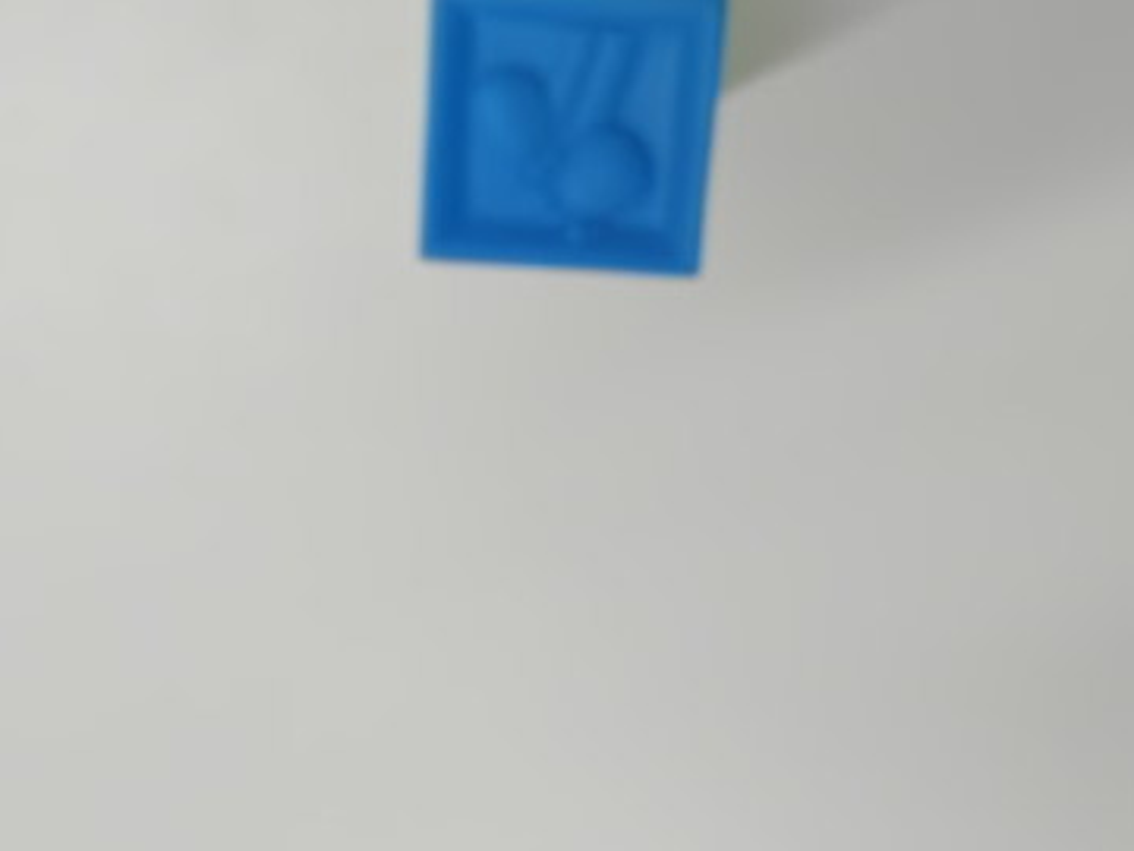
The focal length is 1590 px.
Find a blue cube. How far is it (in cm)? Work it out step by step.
Location: (581, 52)
Edges: (429, 99), (712, 114)
Size in pixels = sqrt((712 - 429)^2 + (114 - 99)^2) = 283 px
Actual size ≈ 5.2 cm
Depth = focal length * actual size / size in pixels = 1590 * 5.2 / 283 = 29.2 cm
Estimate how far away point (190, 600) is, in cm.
43.9
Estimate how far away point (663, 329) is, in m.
0.414
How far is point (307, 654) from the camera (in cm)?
44.3
